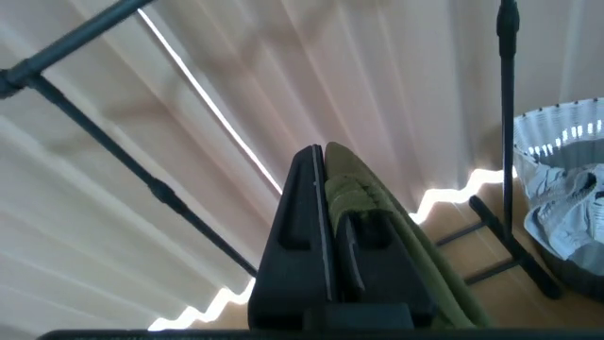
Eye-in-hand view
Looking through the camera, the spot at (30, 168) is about 824 millimeters away.
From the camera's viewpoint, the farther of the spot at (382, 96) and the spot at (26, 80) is the spot at (382, 96).
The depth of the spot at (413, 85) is 893 millimeters.
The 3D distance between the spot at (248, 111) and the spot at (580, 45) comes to 988 millimeters.
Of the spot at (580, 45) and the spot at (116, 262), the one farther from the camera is the spot at (116, 262).
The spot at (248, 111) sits 834 millimeters from the camera.
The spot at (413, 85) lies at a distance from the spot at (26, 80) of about 851 millimeters.
